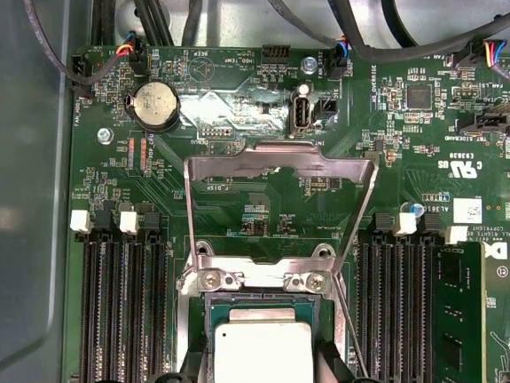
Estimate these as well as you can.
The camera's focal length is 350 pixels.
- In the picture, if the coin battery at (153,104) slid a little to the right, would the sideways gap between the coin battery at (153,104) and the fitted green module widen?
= no
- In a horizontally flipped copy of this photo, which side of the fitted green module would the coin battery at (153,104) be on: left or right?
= right
